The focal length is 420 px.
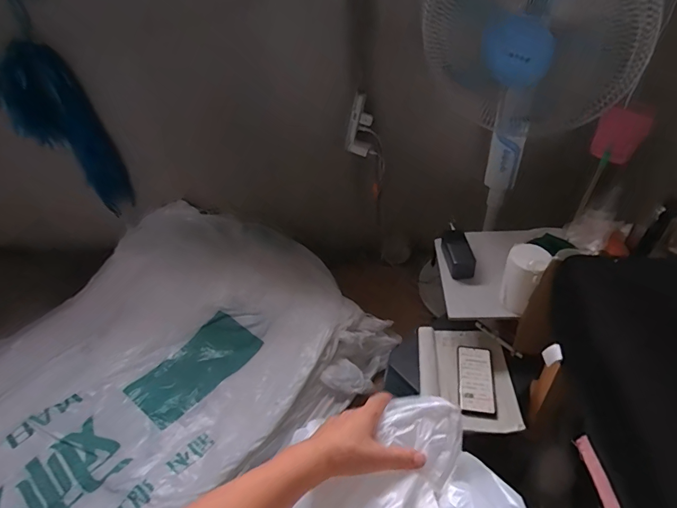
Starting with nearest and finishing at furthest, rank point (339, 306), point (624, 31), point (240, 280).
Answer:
point (624, 31)
point (339, 306)
point (240, 280)

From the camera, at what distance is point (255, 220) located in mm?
1562

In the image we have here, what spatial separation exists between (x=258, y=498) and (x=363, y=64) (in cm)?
121.7

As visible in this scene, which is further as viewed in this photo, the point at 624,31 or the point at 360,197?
the point at 360,197

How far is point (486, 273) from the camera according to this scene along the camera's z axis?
984mm

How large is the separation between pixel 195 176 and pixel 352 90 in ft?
2.099

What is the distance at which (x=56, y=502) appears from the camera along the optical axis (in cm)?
98.9

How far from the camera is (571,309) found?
0.631 m

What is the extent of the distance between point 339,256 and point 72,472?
0.966m

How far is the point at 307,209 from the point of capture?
1535mm

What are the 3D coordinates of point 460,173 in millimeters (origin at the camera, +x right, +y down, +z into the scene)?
(447, -295, 1523)

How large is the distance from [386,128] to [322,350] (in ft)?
2.508

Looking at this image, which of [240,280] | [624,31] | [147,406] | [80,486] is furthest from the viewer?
[240,280]

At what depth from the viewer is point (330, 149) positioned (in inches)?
56.36

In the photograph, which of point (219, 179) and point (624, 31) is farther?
point (219, 179)

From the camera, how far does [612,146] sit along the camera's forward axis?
42.23 inches

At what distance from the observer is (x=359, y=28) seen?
122.5 centimetres

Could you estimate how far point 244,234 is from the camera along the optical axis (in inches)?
61.96

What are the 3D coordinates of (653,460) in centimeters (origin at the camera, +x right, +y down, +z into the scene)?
(35.5, 23.2, 46.0)

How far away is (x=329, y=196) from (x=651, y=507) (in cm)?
124.2

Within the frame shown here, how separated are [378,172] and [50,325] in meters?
1.187

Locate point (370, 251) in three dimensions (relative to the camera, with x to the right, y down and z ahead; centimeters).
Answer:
(12.0, -1.1, 158.6)

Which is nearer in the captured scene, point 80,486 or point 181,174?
point 80,486
